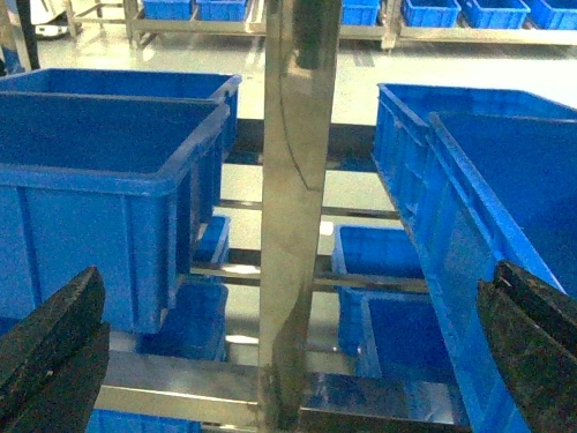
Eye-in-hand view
- Depth of the upright shelf post at (298,168) from the viewer in metres?
- about 0.288 metres
